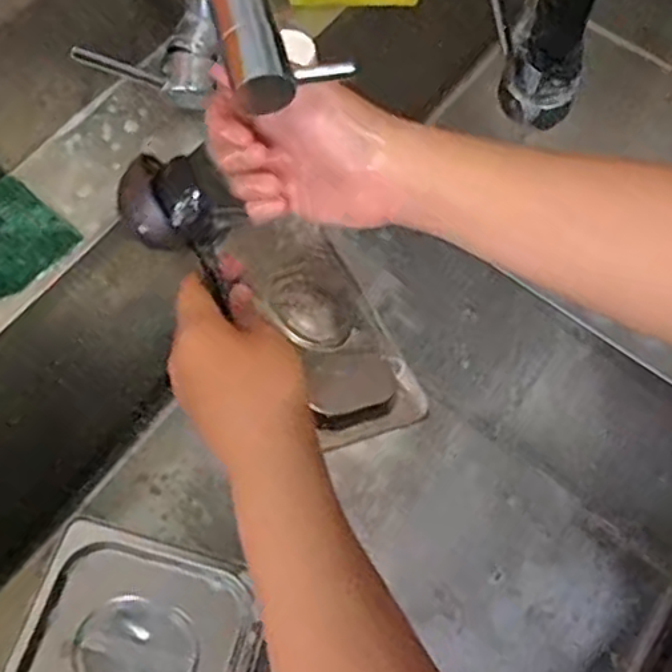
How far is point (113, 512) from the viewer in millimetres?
762

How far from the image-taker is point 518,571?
0.764 meters

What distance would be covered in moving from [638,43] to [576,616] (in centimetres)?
67.8

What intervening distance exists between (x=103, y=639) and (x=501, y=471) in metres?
0.374

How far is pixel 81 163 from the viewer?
57.0 cm

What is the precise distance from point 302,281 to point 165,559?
28.2 centimetres

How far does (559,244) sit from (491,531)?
0.454 m

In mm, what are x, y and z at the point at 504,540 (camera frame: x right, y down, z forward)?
(158, 188, 774)

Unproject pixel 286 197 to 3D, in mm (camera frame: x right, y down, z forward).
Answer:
(-27, -76, 438)

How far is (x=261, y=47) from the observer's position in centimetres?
34.0

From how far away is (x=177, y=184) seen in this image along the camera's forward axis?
0.436 meters

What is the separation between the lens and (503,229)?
39.6 cm

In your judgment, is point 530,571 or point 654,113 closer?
point 530,571

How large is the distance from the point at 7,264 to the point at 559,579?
21.32 inches

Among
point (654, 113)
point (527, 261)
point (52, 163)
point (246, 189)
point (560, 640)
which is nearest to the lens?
point (527, 261)

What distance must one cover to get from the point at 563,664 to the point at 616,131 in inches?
27.57

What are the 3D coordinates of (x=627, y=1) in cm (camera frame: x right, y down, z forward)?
(35.8, -40.9, 93.4)

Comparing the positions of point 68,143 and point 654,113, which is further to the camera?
point 654,113

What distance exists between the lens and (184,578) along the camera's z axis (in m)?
0.667

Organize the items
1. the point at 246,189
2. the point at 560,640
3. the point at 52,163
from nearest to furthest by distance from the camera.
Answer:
the point at 246,189 < the point at 52,163 < the point at 560,640

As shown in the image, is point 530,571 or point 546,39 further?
point 530,571

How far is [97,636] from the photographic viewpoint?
25.56 inches

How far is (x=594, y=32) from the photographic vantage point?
0.975 metres
